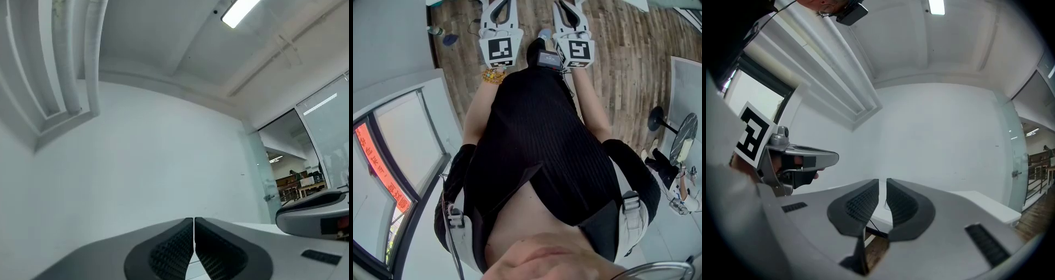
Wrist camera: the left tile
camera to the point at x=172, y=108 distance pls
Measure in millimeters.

1483 millimeters

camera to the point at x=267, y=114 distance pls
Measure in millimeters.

1879 millimeters

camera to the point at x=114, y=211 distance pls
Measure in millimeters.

752 millimeters

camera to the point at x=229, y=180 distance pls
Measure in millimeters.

1268 millimeters

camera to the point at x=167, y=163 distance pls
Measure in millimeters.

1097 millimeters

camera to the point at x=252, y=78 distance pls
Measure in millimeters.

2242 millimeters

